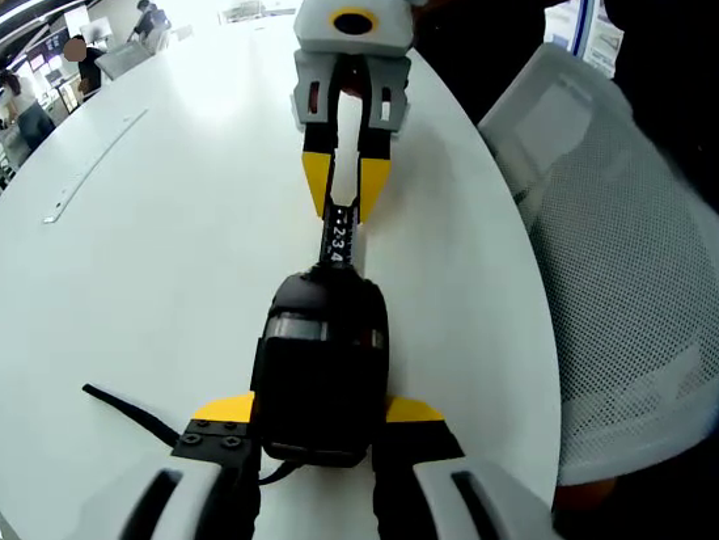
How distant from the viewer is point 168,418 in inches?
5.07

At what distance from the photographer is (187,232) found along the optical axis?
0.21 metres

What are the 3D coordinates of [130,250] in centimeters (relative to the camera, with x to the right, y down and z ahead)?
(-20.8, -1.8, 19.0)

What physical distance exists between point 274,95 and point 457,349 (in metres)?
0.42

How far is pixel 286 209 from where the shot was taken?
22.7 centimetres

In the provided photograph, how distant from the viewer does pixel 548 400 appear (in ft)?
0.52

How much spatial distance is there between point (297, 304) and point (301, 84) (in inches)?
6.46

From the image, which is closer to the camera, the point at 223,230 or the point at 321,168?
the point at 321,168

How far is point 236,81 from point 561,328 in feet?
2.04

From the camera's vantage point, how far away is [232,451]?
6.2 cm

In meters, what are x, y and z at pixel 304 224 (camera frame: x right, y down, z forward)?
(-0.044, -0.037, 0.220)

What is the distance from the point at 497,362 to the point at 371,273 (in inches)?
4.50

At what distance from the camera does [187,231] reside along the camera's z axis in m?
0.21

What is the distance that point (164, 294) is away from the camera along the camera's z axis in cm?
17.4

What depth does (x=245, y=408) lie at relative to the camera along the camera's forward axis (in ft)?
0.28

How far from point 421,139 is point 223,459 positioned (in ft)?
1.14

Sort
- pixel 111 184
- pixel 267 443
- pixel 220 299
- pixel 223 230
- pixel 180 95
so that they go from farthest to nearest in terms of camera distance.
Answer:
pixel 180 95 > pixel 111 184 > pixel 223 230 > pixel 220 299 > pixel 267 443

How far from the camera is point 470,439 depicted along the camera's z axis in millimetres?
145

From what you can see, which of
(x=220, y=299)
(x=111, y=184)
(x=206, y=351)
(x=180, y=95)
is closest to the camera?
(x=206, y=351)

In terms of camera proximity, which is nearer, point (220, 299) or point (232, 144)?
point (220, 299)

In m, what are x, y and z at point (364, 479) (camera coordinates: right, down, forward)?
(0.006, 0.121, 0.128)

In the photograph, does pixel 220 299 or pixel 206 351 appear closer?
pixel 206 351

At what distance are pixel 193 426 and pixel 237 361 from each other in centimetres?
9.1
